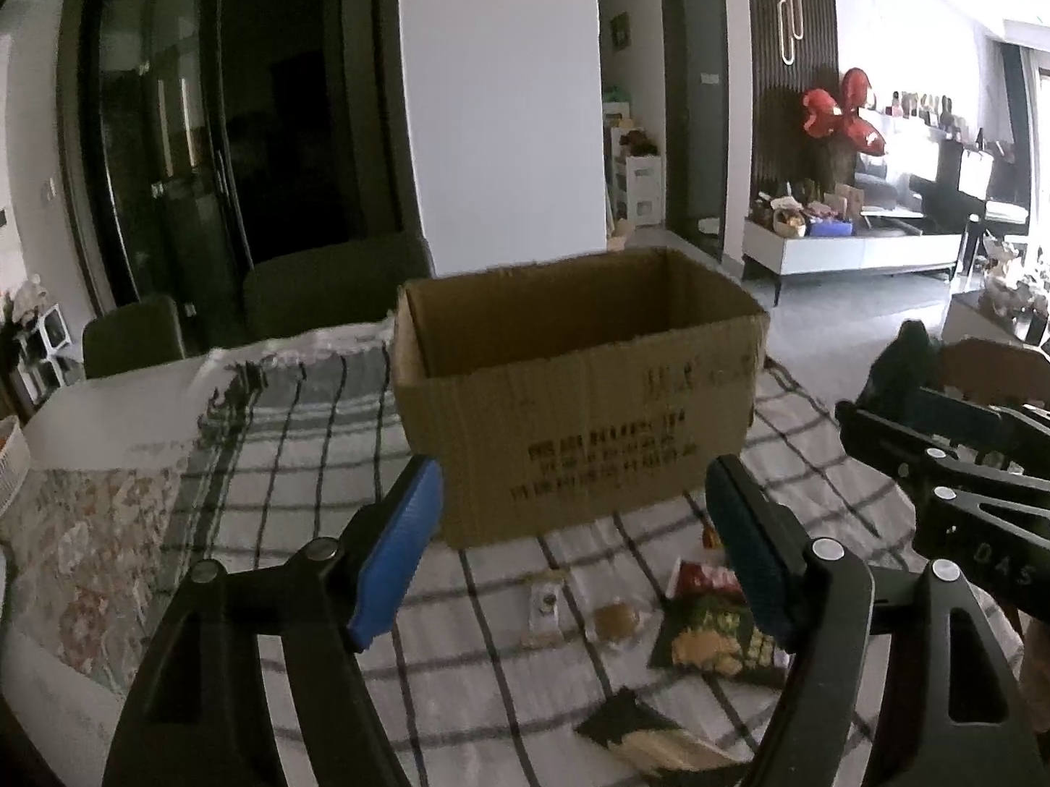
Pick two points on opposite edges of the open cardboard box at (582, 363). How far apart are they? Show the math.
Physical size ≈ 20.9 cm
Edges: (565, 258), (608, 515)
Apparent size = sqrt((608 - 565)^2 + (515 - 258)^2) = 261 px
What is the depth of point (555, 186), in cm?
136.6
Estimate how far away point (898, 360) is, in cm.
41.1
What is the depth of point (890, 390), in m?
0.422
